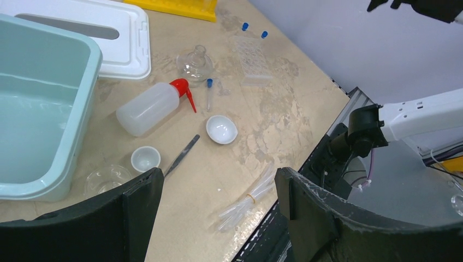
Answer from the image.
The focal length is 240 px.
1. If the gripper slid straight sideways into the red nozzle, which side of the red nozzle, as the camera sees it, would not take the hit, left or right?
A. left B. right
A
2. To close up the packing gap between the gripper and the red nozzle, which direction should the red nozzle be pushed, as seen from the camera, right or left?
A. right B. left
A
